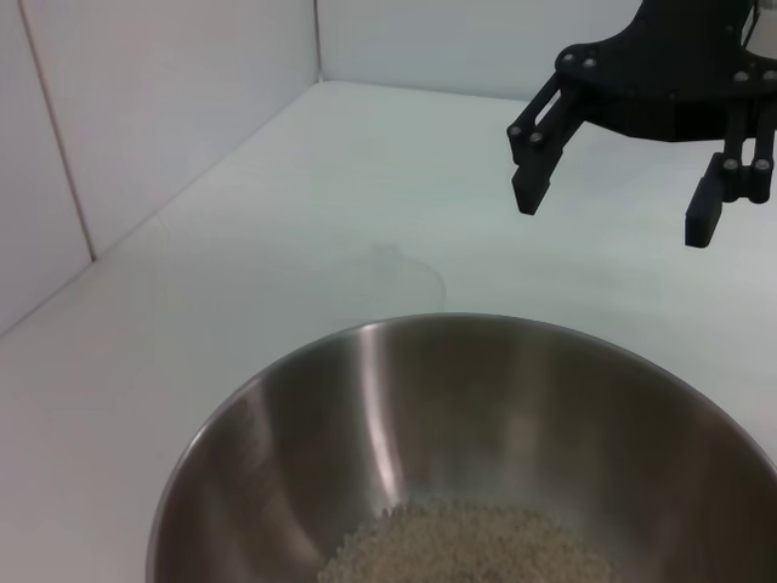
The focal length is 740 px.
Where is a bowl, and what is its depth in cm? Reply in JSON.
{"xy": [366, 402], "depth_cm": 34.4}
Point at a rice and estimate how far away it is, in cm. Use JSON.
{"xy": [474, 548], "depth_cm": 34.0}
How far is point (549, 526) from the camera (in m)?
0.35
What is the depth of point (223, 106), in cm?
66.1
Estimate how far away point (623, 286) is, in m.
0.51
